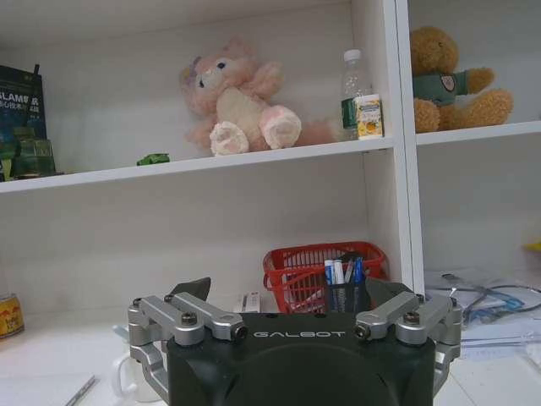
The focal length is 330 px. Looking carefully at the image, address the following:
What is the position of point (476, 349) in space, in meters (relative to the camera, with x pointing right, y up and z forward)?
(0.318, -0.221, 0.513)

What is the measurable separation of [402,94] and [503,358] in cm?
43.4

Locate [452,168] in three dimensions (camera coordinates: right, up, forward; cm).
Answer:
(43.1, 9.2, 79.0)

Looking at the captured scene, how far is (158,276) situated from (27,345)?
0.983 feet

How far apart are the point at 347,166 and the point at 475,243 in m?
0.369

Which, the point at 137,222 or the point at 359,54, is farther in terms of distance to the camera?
the point at 137,222

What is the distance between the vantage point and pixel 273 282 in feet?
2.203

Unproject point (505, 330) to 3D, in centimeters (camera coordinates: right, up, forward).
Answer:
(38.4, -20.3, 54.4)

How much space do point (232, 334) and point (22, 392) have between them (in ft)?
1.941

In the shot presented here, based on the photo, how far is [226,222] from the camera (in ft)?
2.728

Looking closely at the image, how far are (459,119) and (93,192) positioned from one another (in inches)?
33.24

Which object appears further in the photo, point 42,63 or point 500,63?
point 42,63

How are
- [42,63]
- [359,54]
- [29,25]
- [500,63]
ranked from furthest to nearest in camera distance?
[42,63] → [500,63] → [29,25] → [359,54]

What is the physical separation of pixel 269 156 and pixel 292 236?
12.16 inches

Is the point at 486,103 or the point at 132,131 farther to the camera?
the point at 132,131

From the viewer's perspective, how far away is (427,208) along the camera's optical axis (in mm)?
805

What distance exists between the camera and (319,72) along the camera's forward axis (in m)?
0.777

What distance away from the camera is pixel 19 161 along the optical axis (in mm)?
715

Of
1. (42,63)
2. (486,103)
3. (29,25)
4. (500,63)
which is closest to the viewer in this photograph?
(486,103)

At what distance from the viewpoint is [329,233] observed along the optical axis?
0.823 meters

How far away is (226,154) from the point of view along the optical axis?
2.030 feet

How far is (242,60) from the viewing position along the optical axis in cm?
70.3

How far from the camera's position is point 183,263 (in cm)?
85.0
